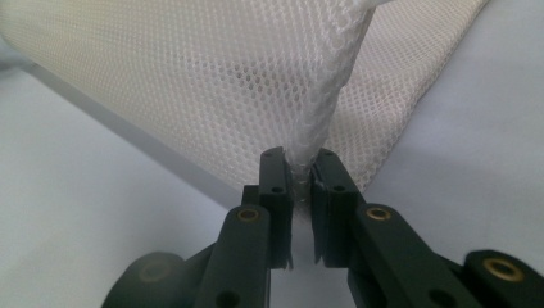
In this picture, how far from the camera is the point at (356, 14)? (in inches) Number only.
3.1
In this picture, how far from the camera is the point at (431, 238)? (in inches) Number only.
4.4
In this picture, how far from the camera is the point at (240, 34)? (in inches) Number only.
5.2
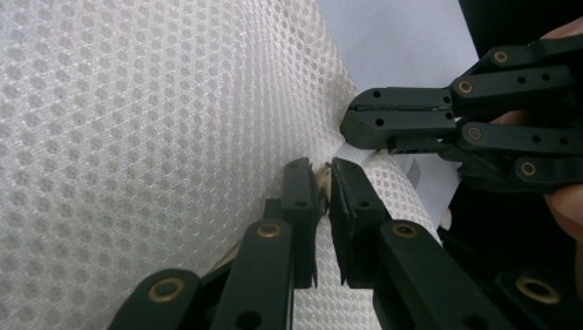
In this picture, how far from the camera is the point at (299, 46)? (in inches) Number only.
4.6
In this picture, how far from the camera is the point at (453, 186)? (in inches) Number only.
8.0
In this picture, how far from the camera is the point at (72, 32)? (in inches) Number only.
2.7
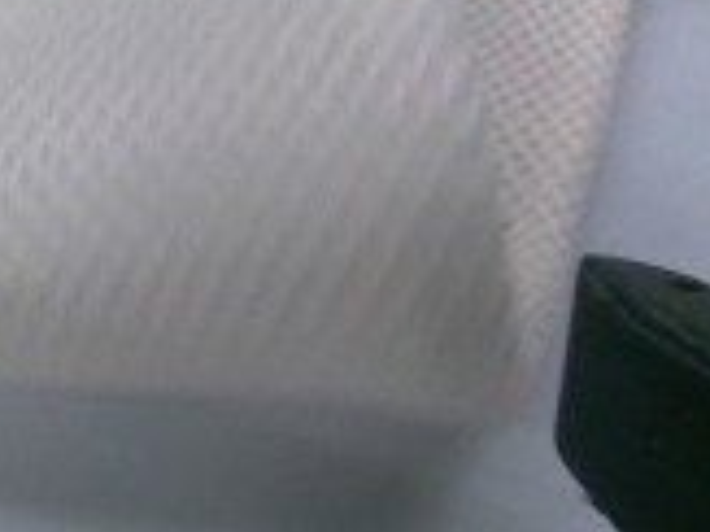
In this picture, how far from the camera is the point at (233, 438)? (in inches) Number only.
5.9
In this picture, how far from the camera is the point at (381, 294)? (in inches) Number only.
4.7
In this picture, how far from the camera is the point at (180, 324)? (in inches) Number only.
4.8
